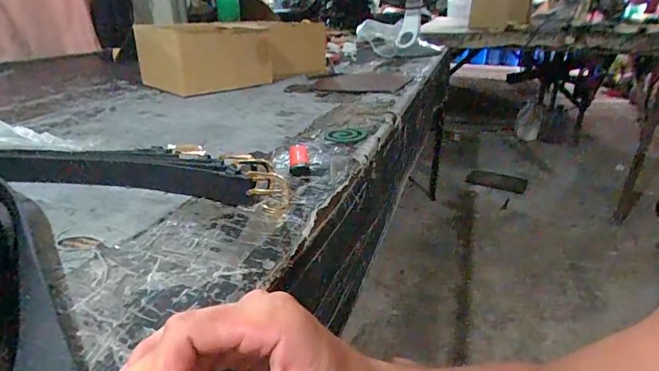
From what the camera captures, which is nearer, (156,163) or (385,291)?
(156,163)

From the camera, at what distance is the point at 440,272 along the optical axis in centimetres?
145.0

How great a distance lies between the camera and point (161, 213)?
37.9 centimetres

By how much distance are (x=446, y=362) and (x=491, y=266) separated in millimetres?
469

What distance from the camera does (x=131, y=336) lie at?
24.0 cm

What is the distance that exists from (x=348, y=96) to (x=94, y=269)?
611 mm

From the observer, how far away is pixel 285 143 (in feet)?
1.818

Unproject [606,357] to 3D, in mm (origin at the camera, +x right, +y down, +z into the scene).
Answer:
(212, 132, 303)

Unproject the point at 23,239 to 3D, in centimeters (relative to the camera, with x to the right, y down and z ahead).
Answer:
(-22.6, 3.9, 29.1)

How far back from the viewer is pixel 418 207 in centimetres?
181.7

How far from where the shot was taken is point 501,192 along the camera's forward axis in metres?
1.993

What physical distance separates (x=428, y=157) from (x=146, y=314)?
6.723 ft

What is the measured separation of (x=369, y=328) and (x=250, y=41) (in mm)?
916

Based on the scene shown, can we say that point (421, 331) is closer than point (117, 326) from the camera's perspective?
No

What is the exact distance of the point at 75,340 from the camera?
0.238m

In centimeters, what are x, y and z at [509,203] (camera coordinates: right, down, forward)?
(87.3, 8.9, 191.7)

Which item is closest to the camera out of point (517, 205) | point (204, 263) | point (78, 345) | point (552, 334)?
point (78, 345)

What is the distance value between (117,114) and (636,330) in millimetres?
761

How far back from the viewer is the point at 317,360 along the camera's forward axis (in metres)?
0.191

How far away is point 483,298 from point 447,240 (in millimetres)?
297

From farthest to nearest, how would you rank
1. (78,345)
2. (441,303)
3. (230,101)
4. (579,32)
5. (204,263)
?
1. (579,32)
2. (441,303)
3. (230,101)
4. (204,263)
5. (78,345)

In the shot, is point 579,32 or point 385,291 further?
point 579,32

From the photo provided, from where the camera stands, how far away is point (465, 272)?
4.769ft
